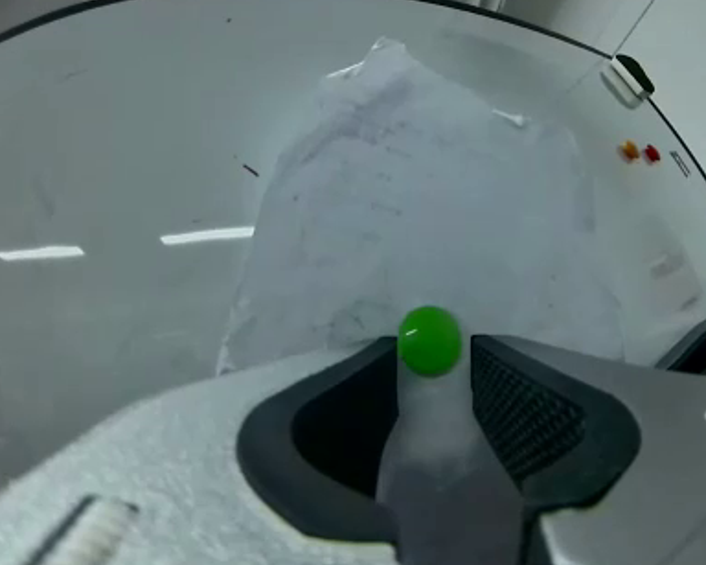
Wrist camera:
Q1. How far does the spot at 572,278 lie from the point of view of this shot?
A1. The depth is 5.6in.

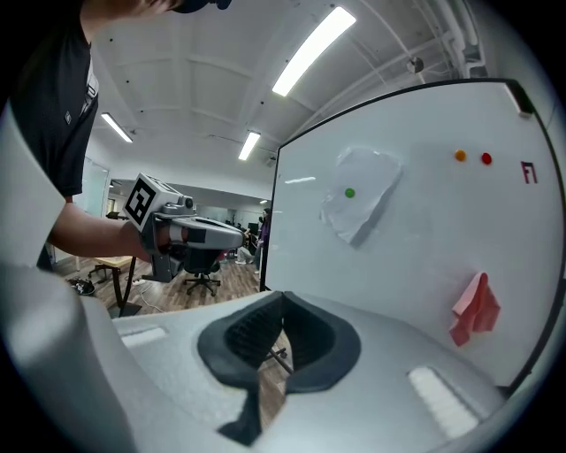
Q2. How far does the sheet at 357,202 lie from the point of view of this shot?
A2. The depth is 15.9in.

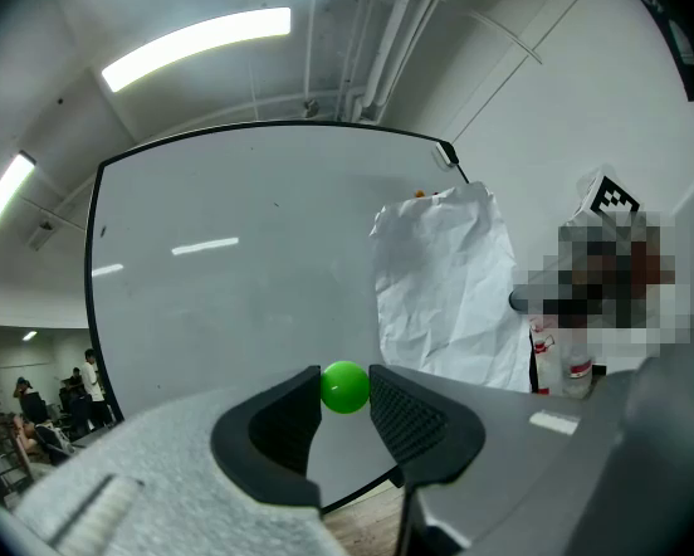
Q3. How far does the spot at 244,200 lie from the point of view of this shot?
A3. The depth is 13.4in.

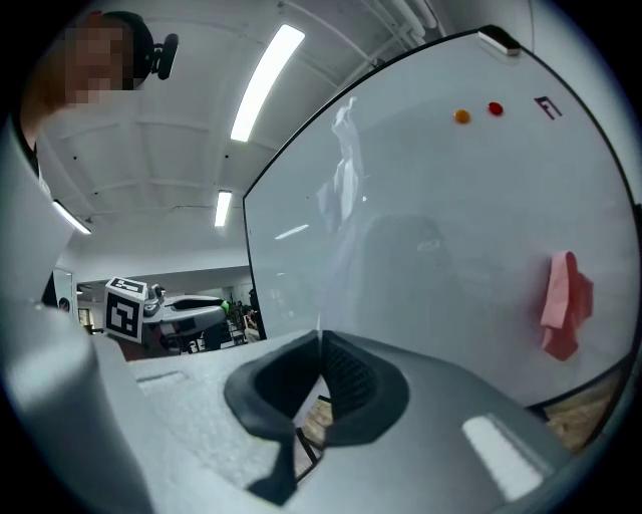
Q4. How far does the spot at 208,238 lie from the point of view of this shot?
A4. The depth is 138.5in.

